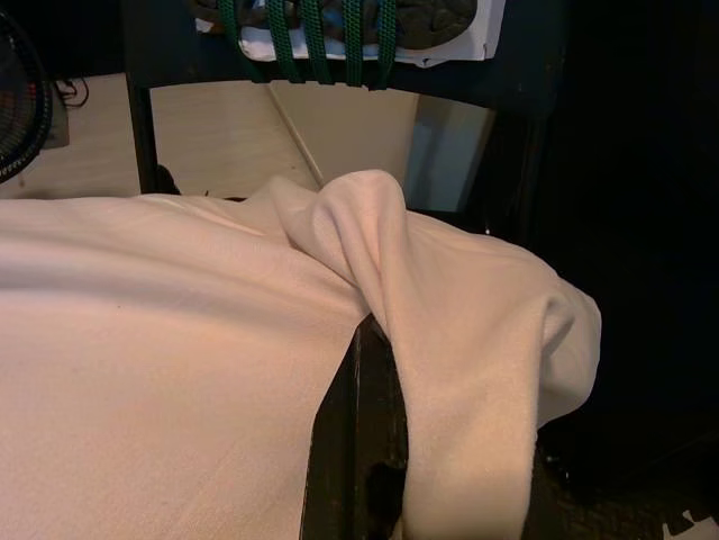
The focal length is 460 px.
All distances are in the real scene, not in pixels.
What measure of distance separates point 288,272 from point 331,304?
0.64 inches

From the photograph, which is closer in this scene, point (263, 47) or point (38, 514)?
point (38, 514)

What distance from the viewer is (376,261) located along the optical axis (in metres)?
0.104

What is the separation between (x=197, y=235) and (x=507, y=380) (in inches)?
4.13

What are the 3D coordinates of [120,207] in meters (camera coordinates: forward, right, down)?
(0.154, -0.082, -0.019)

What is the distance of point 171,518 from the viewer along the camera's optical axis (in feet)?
0.268

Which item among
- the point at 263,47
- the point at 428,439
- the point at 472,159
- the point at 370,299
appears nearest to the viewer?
the point at 428,439

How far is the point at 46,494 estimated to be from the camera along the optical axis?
0.085 m

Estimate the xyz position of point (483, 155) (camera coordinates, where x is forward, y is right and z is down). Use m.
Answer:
(0.833, 0.227, -0.197)

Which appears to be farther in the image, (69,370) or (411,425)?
(69,370)

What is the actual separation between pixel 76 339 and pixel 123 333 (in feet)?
0.035

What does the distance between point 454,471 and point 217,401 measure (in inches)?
2.29

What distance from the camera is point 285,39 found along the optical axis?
41.6 centimetres

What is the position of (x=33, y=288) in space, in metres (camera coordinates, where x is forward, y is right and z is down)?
(0.118, -0.086, 0.007)

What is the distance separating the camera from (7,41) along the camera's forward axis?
715 mm

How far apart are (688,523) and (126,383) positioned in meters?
0.991

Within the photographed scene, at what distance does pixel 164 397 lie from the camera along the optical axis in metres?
0.099

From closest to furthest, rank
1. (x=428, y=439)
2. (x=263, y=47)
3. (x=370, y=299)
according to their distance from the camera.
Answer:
(x=428, y=439) → (x=370, y=299) → (x=263, y=47)

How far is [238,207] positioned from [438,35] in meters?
0.330

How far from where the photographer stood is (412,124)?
2.568ft

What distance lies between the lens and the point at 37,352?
4.17 inches

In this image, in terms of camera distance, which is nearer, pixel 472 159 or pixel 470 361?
pixel 470 361

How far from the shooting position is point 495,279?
0.109m
